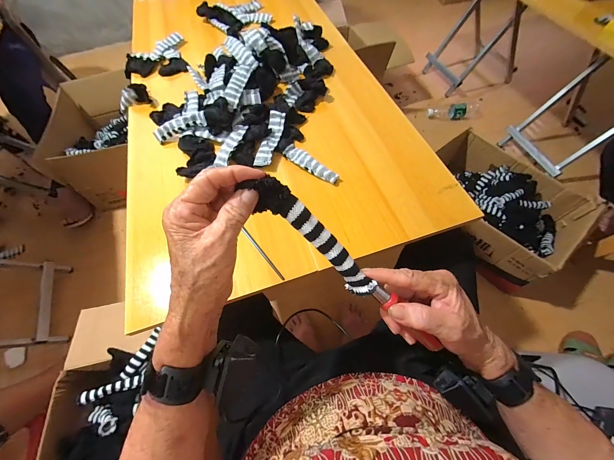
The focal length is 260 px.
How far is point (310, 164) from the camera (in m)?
0.498
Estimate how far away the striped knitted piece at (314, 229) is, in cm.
24.7
